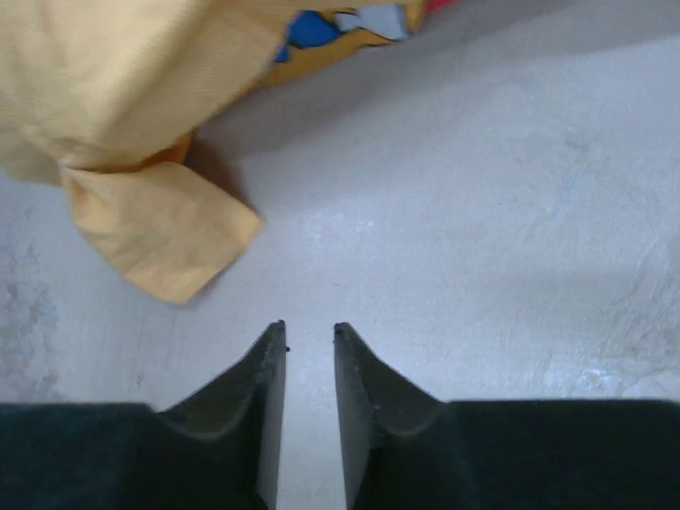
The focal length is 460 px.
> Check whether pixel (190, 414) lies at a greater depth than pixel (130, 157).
nope
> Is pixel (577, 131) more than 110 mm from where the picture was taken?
yep
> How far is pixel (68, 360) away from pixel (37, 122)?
271 mm
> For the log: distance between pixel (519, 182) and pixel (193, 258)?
211 mm
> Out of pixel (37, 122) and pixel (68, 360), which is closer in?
pixel (37, 122)
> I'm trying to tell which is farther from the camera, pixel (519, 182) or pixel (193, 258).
pixel (193, 258)
